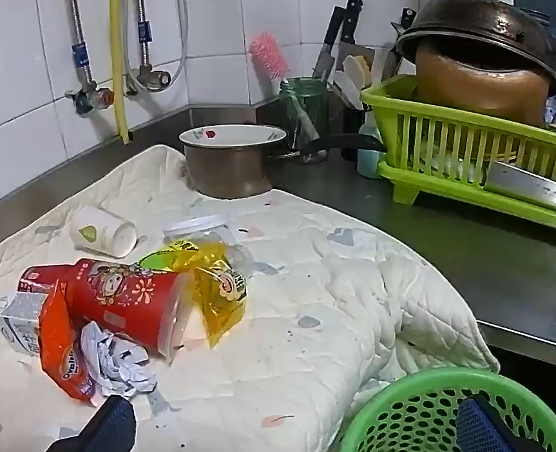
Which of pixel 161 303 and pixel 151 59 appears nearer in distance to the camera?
pixel 161 303

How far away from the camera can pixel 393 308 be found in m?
0.426

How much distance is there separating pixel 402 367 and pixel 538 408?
18.2 centimetres

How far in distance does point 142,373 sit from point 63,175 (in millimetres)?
423

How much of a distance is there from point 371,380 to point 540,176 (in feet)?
1.170

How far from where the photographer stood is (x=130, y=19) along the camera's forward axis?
62.7cm

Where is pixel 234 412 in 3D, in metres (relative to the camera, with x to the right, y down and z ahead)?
(-0.038, 0.158, 0.311)

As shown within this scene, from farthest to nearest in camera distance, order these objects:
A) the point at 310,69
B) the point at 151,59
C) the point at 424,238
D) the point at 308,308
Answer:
the point at 310,69, the point at 151,59, the point at 424,238, the point at 308,308

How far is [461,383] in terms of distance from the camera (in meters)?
0.405

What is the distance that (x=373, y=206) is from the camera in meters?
0.634

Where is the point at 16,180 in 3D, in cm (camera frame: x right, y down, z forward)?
(-41.6, -8.8, 53.3)

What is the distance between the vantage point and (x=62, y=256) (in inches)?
21.69

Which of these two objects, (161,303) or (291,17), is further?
(291,17)

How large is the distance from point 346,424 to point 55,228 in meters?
0.527

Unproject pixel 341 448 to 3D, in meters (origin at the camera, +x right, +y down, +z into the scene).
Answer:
(0.062, 0.214, 0.339)

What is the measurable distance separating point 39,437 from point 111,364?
0.366 feet

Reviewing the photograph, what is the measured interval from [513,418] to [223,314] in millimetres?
364

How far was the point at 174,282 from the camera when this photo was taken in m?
0.345

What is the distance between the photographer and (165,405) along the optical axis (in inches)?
12.56

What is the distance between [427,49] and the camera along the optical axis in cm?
51.8

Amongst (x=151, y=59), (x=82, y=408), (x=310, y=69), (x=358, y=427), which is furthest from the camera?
(x=310, y=69)

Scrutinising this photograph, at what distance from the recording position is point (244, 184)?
652mm

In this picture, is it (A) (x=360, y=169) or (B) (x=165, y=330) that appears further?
(A) (x=360, y=169)
